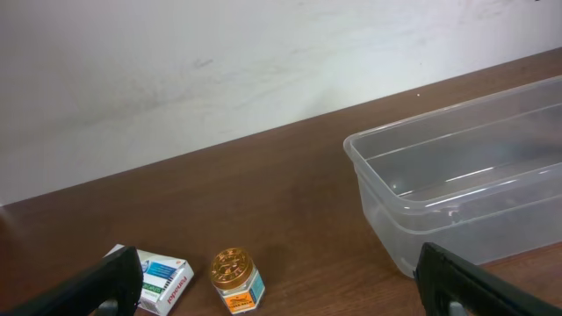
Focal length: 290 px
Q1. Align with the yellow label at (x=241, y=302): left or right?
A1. left

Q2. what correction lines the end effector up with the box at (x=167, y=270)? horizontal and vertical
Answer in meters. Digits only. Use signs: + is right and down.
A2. [-0.122, 0.168]

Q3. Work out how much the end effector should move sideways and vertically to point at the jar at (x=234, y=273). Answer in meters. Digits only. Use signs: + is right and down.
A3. [-0.042, 0.131]

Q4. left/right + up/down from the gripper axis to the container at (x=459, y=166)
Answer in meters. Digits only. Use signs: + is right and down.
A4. [0.218, 0.089]

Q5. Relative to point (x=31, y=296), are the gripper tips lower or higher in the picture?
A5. higher

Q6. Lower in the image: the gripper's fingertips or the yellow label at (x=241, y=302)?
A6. the yellow label at (x=241, y=302)

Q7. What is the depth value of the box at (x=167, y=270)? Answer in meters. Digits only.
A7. 0.302

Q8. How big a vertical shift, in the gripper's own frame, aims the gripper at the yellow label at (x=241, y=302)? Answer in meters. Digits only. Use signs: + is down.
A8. 0.162

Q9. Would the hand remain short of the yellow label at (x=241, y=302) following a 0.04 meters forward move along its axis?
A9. yes

